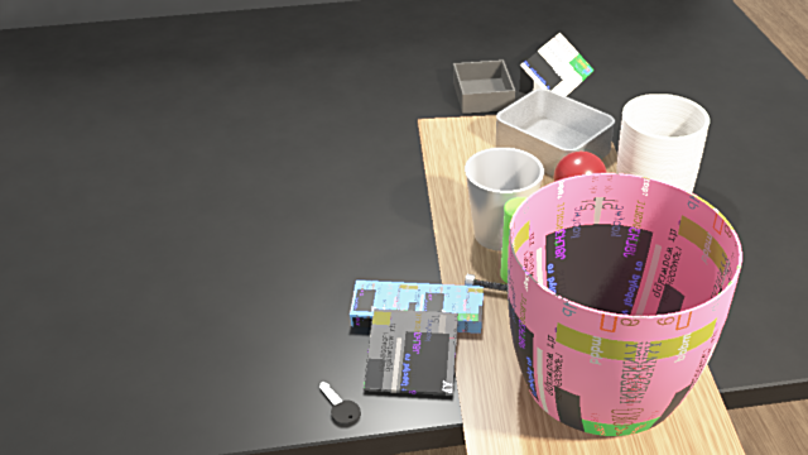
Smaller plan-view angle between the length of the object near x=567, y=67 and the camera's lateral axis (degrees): 55°
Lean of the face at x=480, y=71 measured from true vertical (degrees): 0°
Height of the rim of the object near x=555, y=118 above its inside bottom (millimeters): 37 mm
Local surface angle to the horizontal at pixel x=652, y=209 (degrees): 89°
